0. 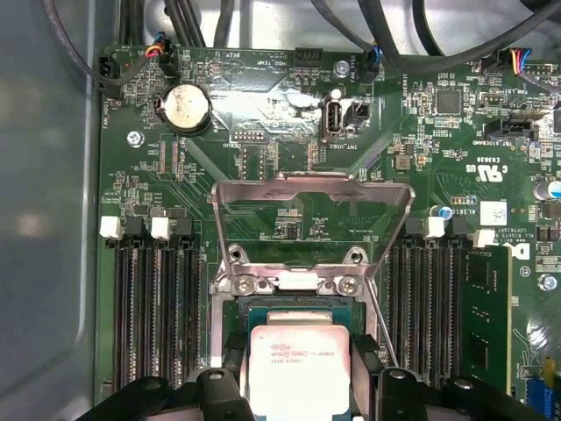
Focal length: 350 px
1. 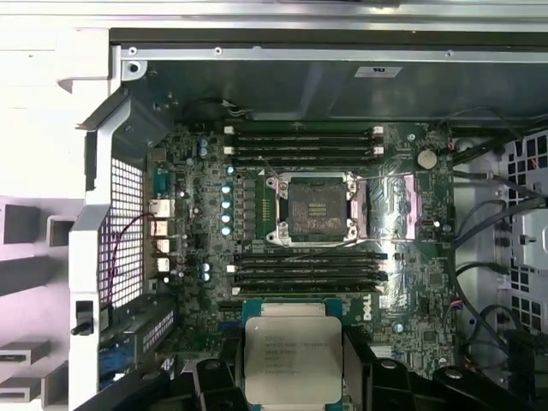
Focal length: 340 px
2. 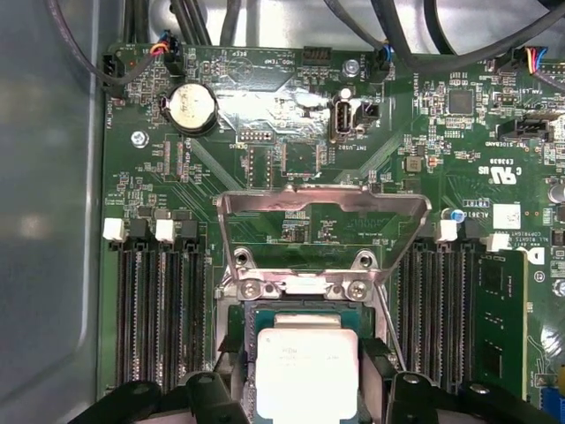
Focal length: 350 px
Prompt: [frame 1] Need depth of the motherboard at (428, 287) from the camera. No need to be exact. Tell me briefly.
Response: Around 35 centimetres.

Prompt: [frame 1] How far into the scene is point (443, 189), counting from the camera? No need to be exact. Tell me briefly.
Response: Around 35 centimetres.

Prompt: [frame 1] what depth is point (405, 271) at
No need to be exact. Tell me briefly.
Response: 35 centimetres.

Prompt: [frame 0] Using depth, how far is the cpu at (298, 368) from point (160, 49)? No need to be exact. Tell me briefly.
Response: Roughly 14 centimetres in a straight line.

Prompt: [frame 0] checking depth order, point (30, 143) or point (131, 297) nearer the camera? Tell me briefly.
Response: Point (30, 143) sits closer.

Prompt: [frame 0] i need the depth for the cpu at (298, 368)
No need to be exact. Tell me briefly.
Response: I'd estimate 14 centimetres.

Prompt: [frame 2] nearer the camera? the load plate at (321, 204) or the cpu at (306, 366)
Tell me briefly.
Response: The cpu, I think.

